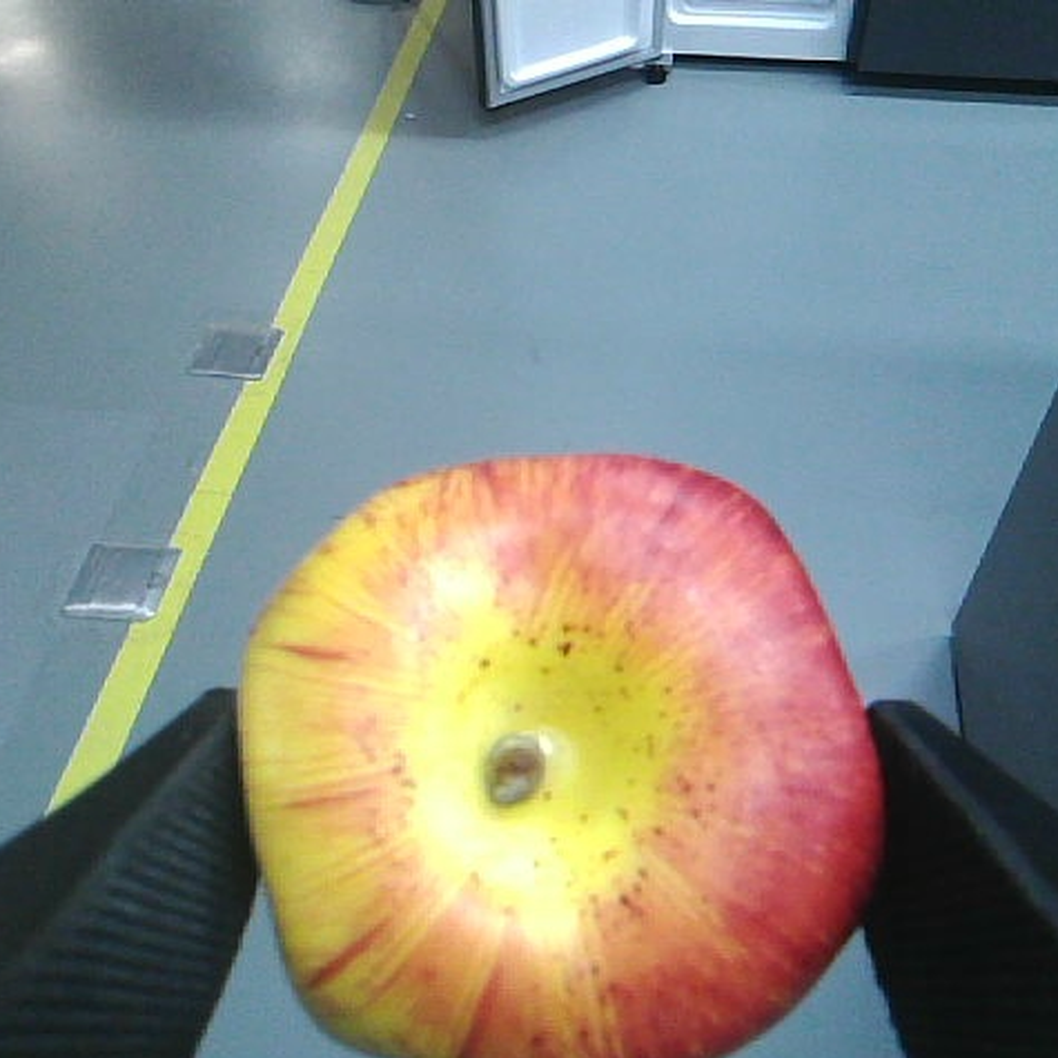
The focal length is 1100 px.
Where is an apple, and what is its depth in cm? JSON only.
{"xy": [562, 785], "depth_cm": 10.4}
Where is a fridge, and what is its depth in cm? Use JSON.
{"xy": [542, 45], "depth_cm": 203.6}
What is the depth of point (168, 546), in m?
1.457
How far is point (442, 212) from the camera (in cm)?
193.8
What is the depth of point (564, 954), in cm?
9.8
